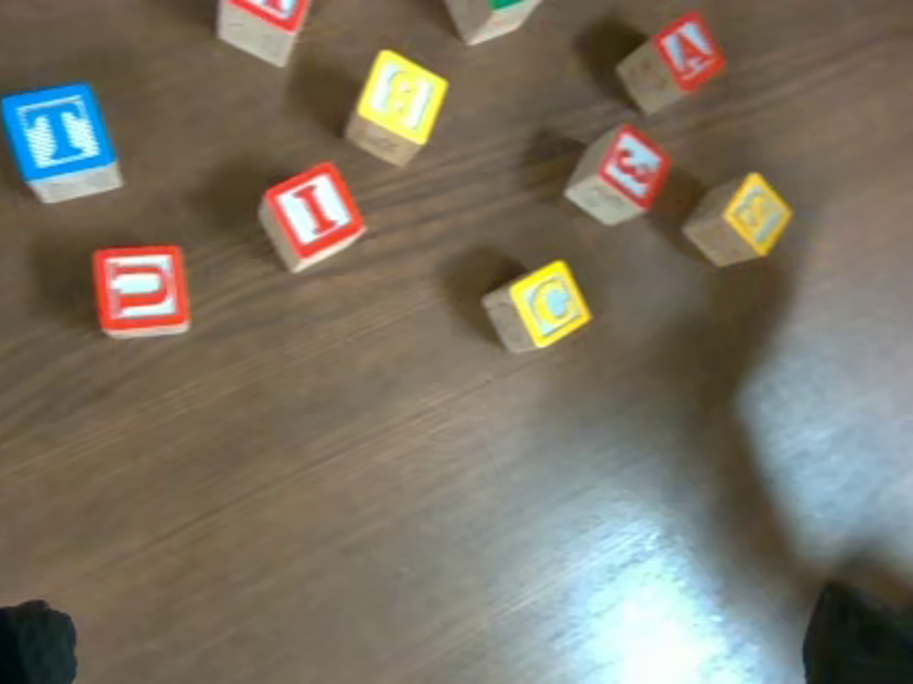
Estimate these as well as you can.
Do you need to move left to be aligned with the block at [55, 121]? Yes.
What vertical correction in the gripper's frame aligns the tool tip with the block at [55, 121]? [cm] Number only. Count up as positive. 4.9
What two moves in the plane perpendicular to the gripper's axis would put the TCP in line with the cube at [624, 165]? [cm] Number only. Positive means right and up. (9.4, 2.4)
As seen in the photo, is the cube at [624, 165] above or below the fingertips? Above.
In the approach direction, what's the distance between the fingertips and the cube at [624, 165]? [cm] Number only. 26.0
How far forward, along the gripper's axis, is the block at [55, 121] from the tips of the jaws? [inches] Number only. 7.6
